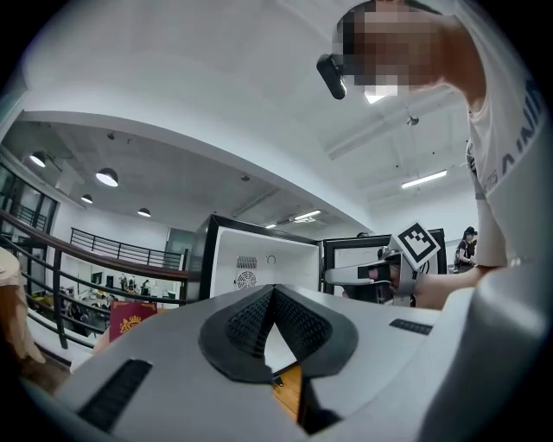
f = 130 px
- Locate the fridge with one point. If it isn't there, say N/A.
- [260, 263]
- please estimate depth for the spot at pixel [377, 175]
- About 285.0 centimeters.
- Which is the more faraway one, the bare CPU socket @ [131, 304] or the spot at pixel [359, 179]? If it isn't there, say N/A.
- N/A
